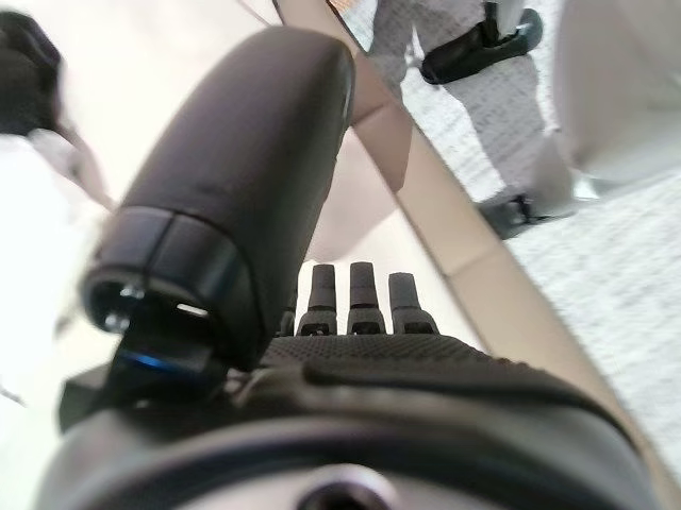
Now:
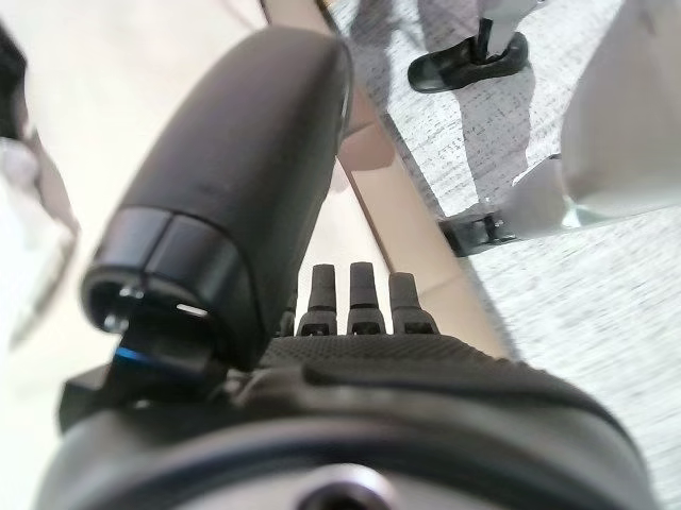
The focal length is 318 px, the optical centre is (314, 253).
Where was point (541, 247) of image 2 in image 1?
[582, 223]
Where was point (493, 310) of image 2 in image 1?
[540, 295]
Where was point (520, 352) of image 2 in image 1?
[578, 338]
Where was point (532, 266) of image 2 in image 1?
[577, 244]
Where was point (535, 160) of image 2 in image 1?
hidden
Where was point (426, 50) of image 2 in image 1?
[438, 42]
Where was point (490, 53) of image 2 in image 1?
[501, 34]
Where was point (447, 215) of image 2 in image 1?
[476, 200]
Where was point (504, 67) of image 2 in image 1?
[519, 46]
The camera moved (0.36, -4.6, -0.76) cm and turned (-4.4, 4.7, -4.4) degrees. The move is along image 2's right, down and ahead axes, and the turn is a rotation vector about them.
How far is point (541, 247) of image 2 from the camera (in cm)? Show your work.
Match in image 1: (582, 223)
Lens distortion: small
With the camera's turn undone = (582, 223) rotated by (4.4, -4.7, 4.4) degrees = (544, 219)
Parallax in y = 219 - 247 = -28 px
Pixels from centre = 219 - 253 = -34 px
Depth = (focal length * move down - pixels from centre * move ahead) / parallax = (318 * (-4.6) - (-34) * (-0.76)) / (-28) = (-1462.8 - 25.84) / (-28) = -1488.64 / (-28) = 53.2 cm
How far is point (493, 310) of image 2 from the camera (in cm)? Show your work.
Match in image 1: (540, 295)
Lens distortion: small
With the camera's turn undone = (540, 295) rotated by (4.4, -4.7, 4.4) degrees = (498, 284)
Parallax in y = 284 - 310 = -26 px
Pixels from centre = 284 - 253 = 31 px
Depth = (focal length * move down - pixels from centre * move ahead) / parallax = (318 * (-4.6) - 31 * (-0.76)) / (-26) = (-1462.8 - (-23.56)) / (-26) = -1439.24 / (-26) = 55.4 cm
